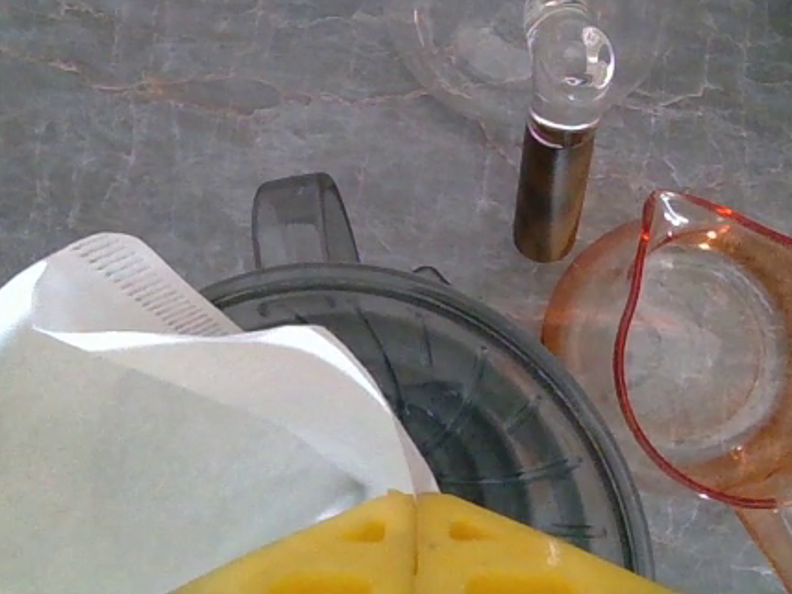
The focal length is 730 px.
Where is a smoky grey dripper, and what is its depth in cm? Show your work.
Position in the image: (561, 413)
Edges: (252, 223), (651, 545)
Span in the image = sqrt((651 - 252)^2 + (545 - 223)^2) = 513 px
Real span ≈ 8.8 cm
Depth = focal length * real span / span in the image = 730 * 8.8 / 513 = 12.5 cm
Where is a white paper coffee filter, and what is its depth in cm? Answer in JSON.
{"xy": [99, 469], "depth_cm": 10.9}
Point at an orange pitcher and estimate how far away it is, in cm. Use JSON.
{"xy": [728, 358], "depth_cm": 27.9}
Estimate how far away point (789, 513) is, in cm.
20.4
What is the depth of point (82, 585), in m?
0.11
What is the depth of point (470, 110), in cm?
29.7
